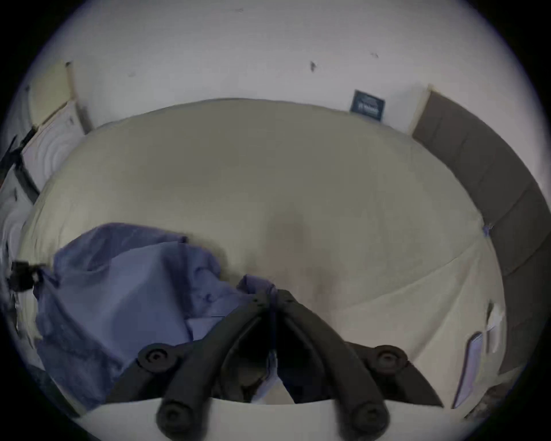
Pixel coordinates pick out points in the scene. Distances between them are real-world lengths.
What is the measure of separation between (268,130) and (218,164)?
0.17m

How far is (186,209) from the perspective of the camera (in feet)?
0.65

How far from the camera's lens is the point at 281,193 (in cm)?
22.7

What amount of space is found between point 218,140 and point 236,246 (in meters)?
0.25

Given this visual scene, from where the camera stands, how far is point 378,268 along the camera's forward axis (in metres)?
0.17

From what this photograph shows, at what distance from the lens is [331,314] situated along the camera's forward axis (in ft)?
0.46

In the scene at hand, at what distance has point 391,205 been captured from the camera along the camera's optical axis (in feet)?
0.77

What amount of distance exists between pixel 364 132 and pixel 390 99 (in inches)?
16.96

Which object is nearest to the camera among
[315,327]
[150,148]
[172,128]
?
[315,327]

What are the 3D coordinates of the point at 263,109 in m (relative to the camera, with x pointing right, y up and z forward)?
(-0.042, 0.378, 0.472)

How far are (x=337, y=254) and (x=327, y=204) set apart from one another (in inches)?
2.95

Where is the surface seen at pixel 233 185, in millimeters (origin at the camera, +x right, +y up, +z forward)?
(-61, 51, 228)

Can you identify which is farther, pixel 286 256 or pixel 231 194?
pixel 231 194

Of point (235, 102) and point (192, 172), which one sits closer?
point (192, 172)

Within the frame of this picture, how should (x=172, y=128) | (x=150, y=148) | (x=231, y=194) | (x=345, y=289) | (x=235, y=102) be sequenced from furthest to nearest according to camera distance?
(x=235, y=102)
(x=172, y=128)
(x=150, y=148)
(x=231, y=194)
(x=345, y=289)

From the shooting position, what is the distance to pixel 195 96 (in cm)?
58.8

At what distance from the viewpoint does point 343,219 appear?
0.21 m

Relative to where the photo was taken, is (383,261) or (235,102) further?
(235,102)

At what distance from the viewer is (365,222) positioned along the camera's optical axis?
8.23 inches

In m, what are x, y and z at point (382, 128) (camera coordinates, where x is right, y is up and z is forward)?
(0.464, 0.398, 0.532)

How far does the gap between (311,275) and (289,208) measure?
9.2 cm

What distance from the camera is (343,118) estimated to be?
514 mm

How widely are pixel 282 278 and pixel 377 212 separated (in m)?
0.18
